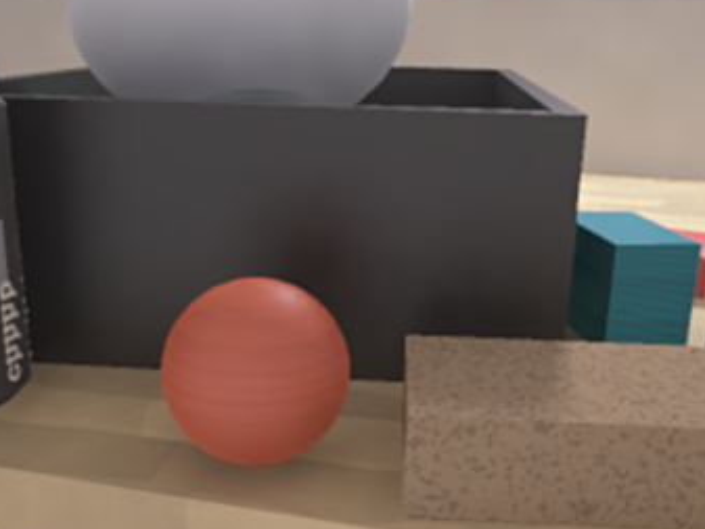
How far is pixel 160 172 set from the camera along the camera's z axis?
1.264 ft

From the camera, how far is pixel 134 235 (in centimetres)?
39.3

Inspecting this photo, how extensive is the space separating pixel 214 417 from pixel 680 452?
0.487 ft

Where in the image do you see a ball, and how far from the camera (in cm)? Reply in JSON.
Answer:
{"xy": [256, 371], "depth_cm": 28.7}

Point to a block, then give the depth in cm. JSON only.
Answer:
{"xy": [630, 281], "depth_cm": 42.9}

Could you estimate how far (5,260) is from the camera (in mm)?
354

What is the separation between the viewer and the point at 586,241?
18.03 inches

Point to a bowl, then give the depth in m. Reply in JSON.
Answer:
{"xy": [241, 17], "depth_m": 0.435}

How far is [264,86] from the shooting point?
46.6 cm

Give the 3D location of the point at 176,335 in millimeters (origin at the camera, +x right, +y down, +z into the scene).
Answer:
(-60, 24, 303)

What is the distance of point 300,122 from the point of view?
0.375 meters

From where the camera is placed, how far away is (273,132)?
14.84 inches

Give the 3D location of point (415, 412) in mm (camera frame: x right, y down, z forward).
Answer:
(20, 47, 281)

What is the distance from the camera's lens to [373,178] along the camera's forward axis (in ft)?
1.240
